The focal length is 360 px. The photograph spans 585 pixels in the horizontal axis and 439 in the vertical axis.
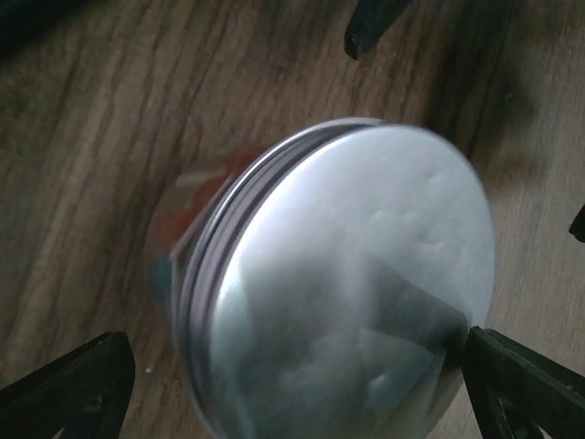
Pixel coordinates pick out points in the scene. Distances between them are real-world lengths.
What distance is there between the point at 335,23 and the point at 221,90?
0.061 meters

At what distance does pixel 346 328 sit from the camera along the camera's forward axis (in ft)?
0.264

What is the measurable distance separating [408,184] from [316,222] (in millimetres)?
25

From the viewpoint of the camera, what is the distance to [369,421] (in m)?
0.086

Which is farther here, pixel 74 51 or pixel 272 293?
pixel 74 51

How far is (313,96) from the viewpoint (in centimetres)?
15.8

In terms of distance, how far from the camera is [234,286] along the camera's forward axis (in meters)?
0.069

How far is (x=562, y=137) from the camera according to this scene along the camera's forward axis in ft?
0.570

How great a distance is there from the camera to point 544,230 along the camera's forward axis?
0.170 metres

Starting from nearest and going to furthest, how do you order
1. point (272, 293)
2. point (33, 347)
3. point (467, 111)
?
point (272, 293)
point (33, 347)
point (467, 111)

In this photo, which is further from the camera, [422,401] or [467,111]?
[467,111]

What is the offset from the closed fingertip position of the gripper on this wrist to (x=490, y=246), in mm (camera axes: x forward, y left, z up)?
(1, -52, 28)

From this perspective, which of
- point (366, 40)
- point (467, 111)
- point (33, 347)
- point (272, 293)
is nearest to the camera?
point (272, 293)

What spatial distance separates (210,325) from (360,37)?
9.3cm

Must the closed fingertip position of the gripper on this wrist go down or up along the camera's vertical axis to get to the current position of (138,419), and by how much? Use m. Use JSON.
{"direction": "down", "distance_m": 0.044}

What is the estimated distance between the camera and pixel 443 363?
0.306 ft

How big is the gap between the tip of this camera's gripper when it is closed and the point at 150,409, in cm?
8.6

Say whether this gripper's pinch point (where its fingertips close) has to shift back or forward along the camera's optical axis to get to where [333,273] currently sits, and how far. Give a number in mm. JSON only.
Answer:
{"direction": "back", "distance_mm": 17}

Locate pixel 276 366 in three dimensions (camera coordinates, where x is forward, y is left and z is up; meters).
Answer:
(0.075, 0.004, -0.030)

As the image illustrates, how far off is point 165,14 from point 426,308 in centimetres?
15.5

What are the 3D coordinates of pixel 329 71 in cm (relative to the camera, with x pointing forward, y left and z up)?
(16.0, -1.5, 6.8)

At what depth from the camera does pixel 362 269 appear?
0.080 metres

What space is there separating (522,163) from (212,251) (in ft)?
0.534

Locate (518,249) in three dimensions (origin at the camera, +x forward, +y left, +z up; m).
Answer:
(0.168, -0.105, -0.013)

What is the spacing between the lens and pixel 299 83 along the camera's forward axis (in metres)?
0.158

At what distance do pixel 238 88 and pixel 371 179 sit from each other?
0.099m
